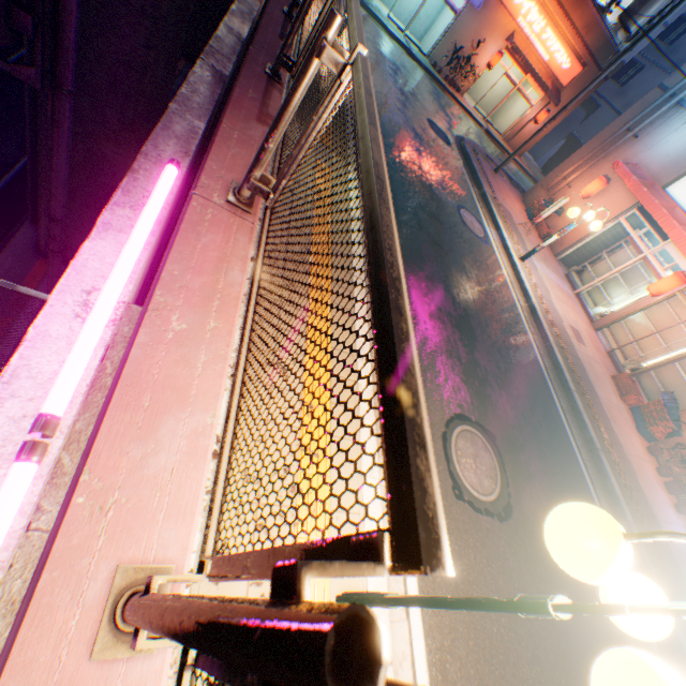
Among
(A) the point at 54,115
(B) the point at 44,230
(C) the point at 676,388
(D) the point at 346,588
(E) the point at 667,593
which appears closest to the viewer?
(D) the point at 346,588

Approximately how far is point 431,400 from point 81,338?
13.9 ft

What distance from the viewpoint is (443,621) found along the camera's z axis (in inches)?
132

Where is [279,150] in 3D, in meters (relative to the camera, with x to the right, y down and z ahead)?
(-0.56, -1.70, 3.03)

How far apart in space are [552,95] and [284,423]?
90.0ft

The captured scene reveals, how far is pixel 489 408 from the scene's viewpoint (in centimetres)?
582

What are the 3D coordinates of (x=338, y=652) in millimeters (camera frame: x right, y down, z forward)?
(-5, 327, 363)

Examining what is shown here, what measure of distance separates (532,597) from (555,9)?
27263 millimetres

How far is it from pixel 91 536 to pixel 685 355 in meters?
14.3

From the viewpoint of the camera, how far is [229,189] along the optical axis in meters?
2.63

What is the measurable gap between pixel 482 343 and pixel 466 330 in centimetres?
48

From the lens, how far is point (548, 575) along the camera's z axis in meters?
4.66

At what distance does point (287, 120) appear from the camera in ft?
7.12

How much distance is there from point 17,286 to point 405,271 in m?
5.37

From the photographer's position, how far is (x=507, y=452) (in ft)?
18.1

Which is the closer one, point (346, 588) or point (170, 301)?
point (170, 301)

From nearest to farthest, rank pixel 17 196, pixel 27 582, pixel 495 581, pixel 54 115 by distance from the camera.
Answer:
pixel 27 582 → pixel 495 581 → pixel 54 115 → pixel 17 196

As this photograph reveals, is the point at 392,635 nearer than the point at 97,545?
No

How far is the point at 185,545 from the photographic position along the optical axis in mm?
1410

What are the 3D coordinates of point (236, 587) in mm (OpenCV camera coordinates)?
(-716, 1644, 2303)

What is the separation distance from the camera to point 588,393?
28.6 ft

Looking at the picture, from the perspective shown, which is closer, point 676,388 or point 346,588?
point 346,588

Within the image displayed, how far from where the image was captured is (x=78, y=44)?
12.8 ft
